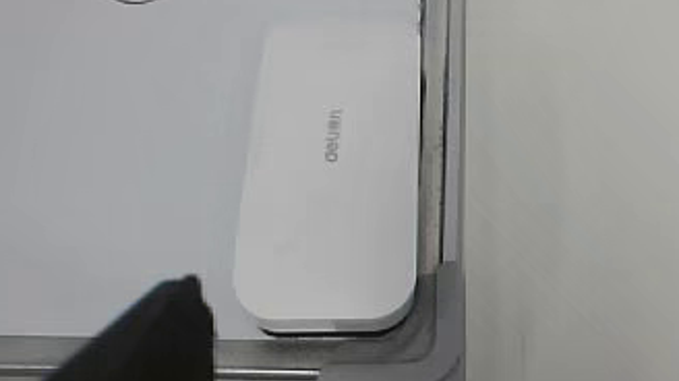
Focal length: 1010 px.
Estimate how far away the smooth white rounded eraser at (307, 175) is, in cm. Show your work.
Physical size ≈ 6.6 cm
Endpoints: (244, 175), (418, 177)
Size in the image = sqrt((418 - 244)^2 + (177 - 175)^2) = 174 px
Depth = focal length * physical size / size in the image = 1010 * 6.6 / 174 = 38.3 cm
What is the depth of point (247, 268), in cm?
35.6
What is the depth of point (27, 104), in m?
0.412
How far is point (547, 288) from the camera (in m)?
0.373
